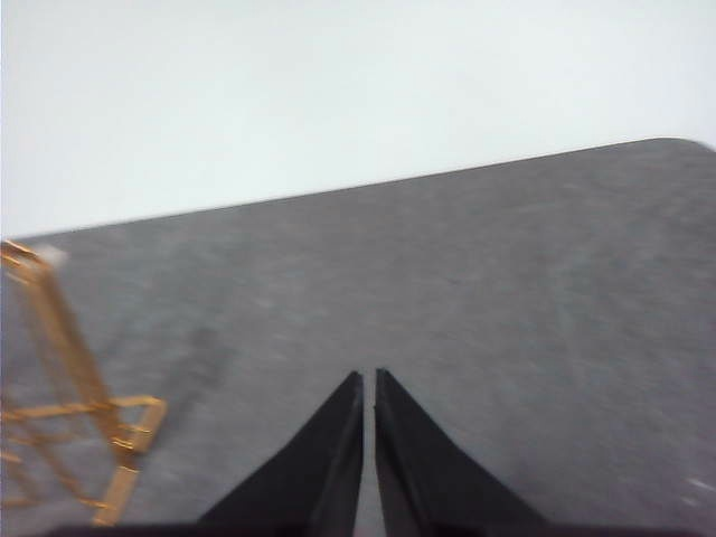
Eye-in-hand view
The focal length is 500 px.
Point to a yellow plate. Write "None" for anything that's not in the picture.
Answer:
None
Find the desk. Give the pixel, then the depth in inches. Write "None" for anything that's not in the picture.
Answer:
x=502, y=280, 19 in
